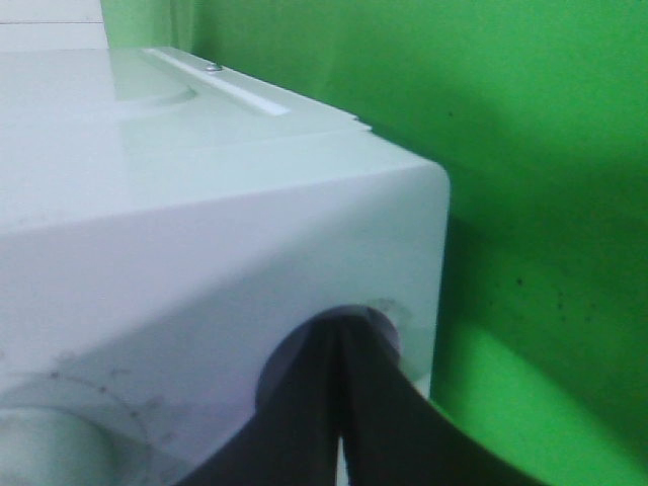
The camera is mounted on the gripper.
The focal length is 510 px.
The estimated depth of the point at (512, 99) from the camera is 11.3 centimeters.
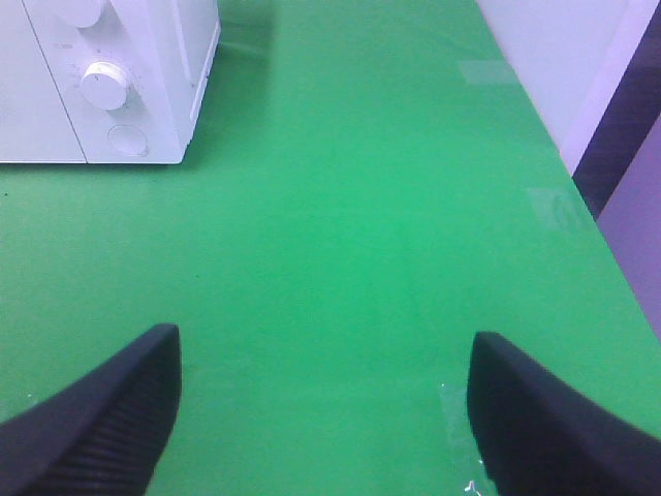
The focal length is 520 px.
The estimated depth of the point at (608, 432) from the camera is 8.0 centimeters.
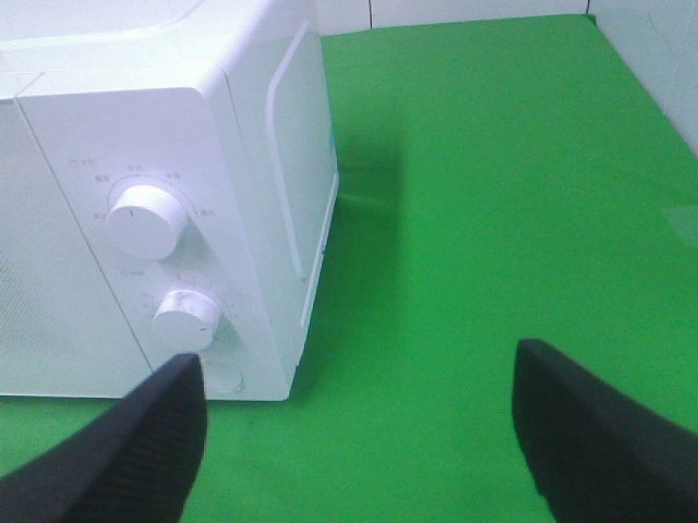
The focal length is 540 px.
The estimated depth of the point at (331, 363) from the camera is 42.5 centimeters.
